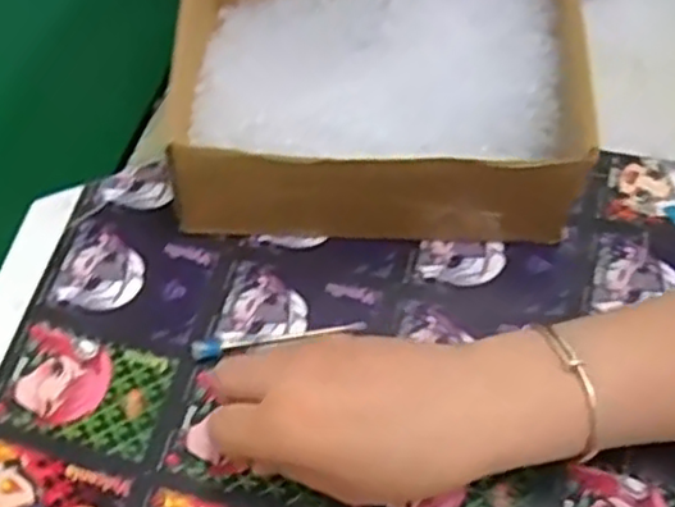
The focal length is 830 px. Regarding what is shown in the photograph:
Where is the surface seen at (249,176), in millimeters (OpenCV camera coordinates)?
(-44, -37, 410)

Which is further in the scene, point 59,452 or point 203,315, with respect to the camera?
point 203,315

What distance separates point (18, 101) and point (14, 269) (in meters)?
0.32

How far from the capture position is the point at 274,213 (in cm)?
44.5

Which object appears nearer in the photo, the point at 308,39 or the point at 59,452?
the point at 59,452

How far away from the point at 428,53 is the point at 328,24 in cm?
6.4

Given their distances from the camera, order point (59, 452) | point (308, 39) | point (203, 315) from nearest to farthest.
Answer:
point (59, 452)
point (203, 315)
point (308, 39)

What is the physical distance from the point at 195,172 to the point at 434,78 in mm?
142

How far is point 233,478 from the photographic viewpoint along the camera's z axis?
1.265 feet

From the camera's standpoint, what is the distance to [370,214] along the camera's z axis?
44.3 centimetres

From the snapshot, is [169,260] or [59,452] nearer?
[59,452]

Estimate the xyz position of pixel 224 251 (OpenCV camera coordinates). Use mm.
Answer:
(-63, 0, 455)

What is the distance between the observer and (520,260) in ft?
1.50

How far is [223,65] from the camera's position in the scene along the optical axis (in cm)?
46.6

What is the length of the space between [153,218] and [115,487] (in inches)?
6.02

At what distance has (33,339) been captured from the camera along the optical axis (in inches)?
16.33

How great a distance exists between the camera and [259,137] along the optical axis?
43.1 centimetres

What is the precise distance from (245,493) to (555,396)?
0.495 feet

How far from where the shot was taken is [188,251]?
45.2 cm

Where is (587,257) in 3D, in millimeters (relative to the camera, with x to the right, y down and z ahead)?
(131, 4, 457)

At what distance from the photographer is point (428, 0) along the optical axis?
489mm

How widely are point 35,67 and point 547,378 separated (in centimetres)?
52.9

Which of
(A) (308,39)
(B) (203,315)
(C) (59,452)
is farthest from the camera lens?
(A) (308,39)
